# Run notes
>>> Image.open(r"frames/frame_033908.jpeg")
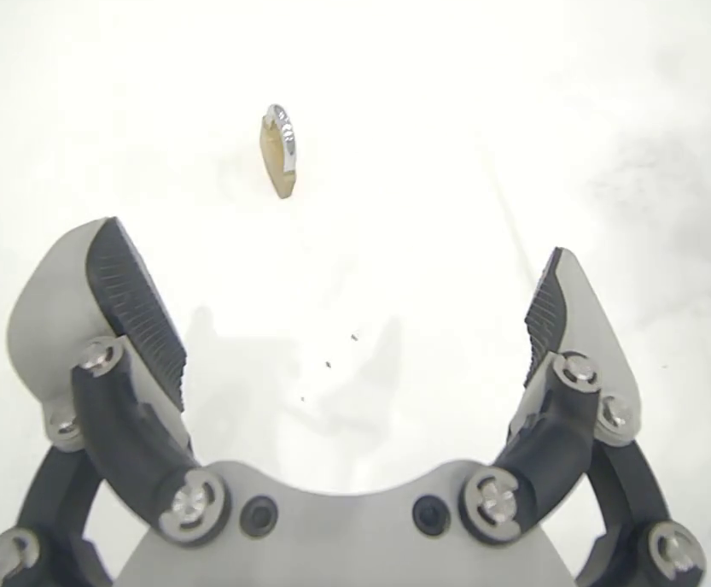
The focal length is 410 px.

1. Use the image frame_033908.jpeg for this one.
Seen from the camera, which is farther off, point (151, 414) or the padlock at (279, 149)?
The padlock at (279, 149) is the farther one.
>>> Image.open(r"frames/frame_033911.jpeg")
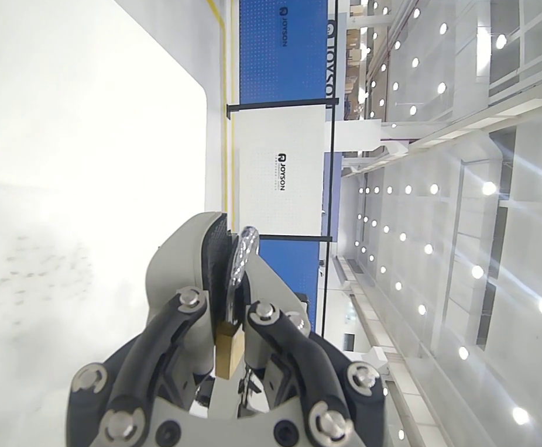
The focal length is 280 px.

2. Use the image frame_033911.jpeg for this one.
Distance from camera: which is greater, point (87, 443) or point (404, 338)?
I think point (404, 338).
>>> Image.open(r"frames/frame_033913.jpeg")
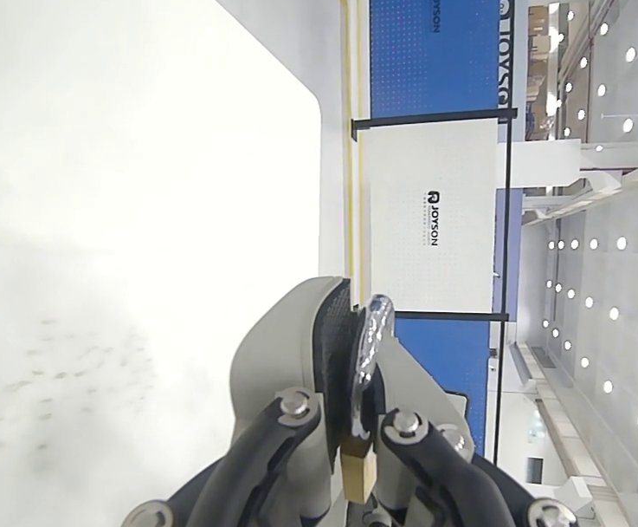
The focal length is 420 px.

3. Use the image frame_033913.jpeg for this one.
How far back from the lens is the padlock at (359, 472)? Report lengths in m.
Looks like 0.110 m.
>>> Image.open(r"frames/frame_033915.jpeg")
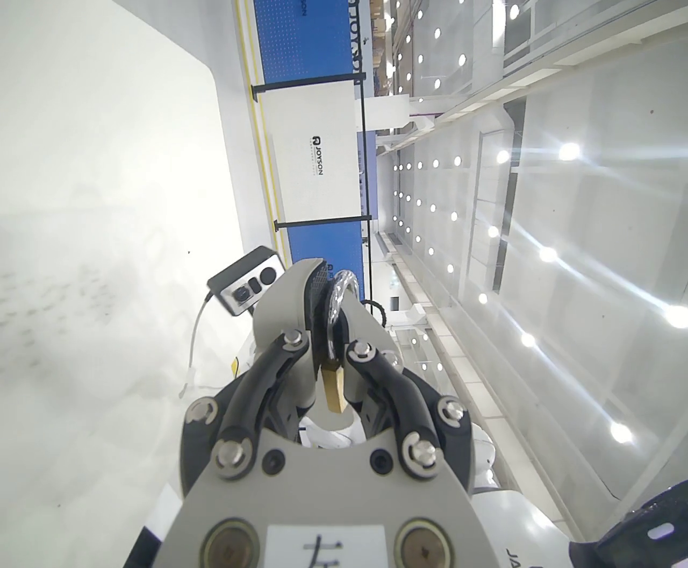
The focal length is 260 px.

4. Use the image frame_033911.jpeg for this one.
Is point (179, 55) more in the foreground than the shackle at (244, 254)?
Nope
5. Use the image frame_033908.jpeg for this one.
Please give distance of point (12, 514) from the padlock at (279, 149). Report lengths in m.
Somewhere around 0.231 m.
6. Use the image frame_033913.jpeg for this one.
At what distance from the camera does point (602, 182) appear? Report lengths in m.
Close to 4.984 m.
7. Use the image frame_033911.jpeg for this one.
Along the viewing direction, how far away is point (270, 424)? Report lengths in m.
I'd say 0.061 m.
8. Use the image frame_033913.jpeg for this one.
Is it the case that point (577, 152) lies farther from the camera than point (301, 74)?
Yep
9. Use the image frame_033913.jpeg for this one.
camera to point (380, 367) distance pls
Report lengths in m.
Somewhere near 0.109 m.
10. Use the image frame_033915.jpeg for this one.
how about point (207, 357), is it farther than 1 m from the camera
Nope
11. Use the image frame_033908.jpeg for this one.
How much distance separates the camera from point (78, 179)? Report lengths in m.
The depth is 0.230 m.
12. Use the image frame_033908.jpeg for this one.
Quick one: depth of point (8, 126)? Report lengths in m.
Approximately 0.222 m.
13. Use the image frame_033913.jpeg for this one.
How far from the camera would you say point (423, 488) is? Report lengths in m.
0.077 m, roughly.
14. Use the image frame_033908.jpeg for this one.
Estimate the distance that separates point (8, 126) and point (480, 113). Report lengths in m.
Just about 0.325 m.
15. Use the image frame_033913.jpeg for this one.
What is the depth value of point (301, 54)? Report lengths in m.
Somewhere near 2.440 m.
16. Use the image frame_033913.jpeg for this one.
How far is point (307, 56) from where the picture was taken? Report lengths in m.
Close to 2.510 m.
